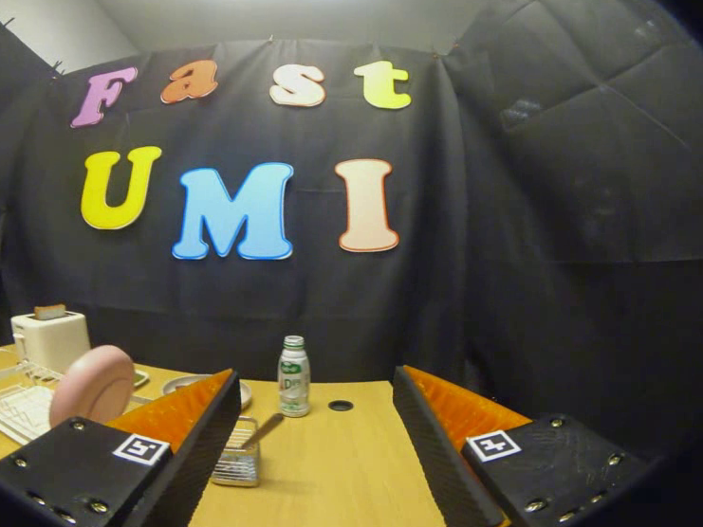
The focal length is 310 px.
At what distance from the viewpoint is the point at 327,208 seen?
9.29 inches

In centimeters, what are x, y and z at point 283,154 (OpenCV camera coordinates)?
(-5.4, -10.1, 23.2)

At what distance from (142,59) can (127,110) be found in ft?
0.29

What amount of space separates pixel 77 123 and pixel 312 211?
280 millimetres

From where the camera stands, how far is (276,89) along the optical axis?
0.23 meters

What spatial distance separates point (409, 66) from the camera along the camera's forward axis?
0.868 ft

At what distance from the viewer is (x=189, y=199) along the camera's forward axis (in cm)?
21.6

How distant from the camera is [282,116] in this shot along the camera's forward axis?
0.23 meters

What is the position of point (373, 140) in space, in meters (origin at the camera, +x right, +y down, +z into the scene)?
(0.021, -0.120, 0.247)

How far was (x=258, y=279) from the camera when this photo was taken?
22.3 cm

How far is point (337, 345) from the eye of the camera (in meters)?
0.23

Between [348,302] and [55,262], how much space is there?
10.73 inches

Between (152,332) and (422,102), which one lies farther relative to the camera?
(422,102)

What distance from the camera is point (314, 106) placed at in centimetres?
24.1

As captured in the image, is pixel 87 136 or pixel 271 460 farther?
pixel 87 136

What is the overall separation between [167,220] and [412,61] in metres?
0.31

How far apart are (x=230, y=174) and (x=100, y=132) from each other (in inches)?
6.27

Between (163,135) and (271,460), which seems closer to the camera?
(271,460)

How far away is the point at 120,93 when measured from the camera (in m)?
0.20

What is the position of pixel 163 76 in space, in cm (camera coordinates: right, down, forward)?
(-18.3, -21.6, 21.4)

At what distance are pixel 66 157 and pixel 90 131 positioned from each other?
0.130 ft
